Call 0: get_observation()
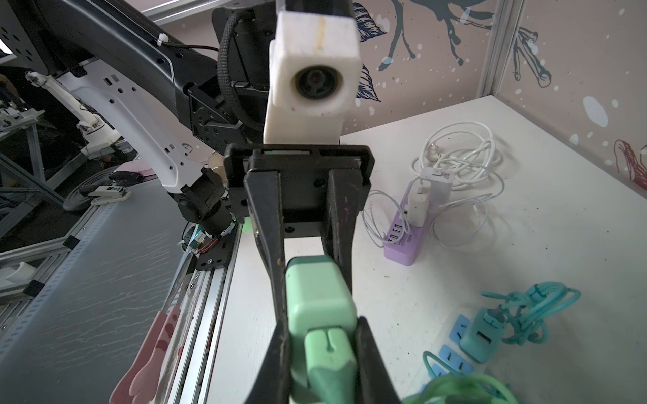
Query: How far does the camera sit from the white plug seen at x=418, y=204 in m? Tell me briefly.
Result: The camera is 0.347 meters from the white plug seen at x=418, y=204.
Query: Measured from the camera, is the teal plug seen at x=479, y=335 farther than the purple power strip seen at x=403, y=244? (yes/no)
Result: no
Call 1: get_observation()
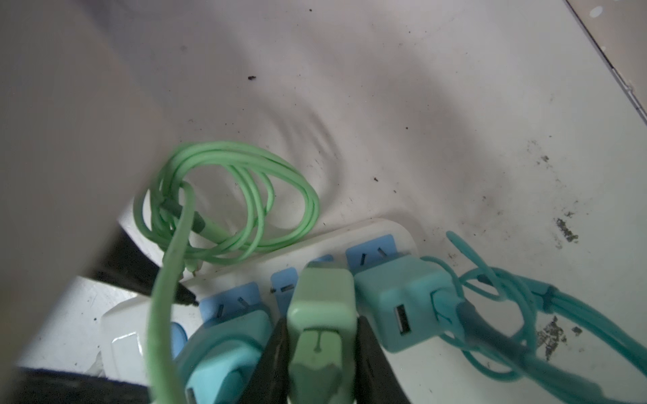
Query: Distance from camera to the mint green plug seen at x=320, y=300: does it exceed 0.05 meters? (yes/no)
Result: yes
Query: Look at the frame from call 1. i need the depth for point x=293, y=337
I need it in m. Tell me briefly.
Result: 0.078 meters.
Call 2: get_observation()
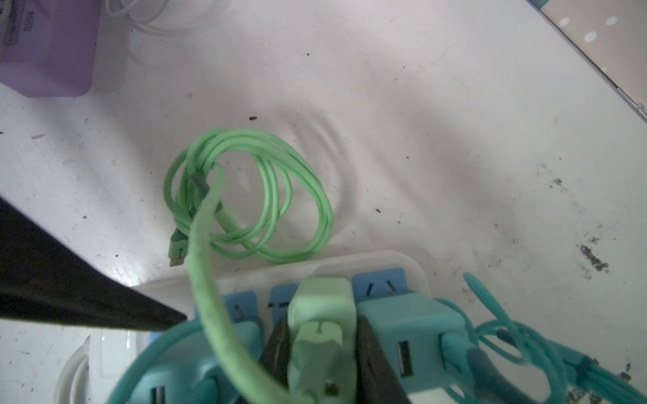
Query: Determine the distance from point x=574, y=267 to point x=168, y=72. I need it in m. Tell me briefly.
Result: approx 0.338 meters
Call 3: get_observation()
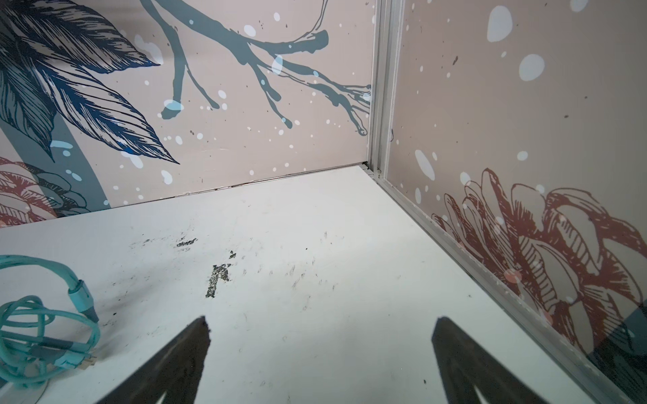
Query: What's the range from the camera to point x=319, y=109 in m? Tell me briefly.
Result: Depth: 0.484 meters.
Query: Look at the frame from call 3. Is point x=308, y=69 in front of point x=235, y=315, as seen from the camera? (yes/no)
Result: no
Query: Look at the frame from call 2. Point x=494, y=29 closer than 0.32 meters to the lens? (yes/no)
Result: yes
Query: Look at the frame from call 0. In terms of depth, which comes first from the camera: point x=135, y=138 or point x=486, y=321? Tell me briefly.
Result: The closer one is point x=486, y=321.
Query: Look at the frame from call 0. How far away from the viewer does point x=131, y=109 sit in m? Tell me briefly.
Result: About 0.322 meters.
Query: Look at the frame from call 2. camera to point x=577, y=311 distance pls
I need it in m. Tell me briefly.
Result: Estimated at 0.168 meters.
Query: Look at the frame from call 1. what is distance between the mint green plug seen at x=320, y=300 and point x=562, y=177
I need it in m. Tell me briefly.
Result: Around 0.244 meters, point to point.
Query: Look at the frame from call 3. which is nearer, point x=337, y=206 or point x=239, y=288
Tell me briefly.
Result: The nearer one is point x=239, y=288.
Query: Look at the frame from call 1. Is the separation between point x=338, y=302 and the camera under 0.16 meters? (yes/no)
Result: yes
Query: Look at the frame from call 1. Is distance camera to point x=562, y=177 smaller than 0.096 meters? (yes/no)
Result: no
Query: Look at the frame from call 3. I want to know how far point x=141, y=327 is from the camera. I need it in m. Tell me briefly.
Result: It's 0.228 meters away.
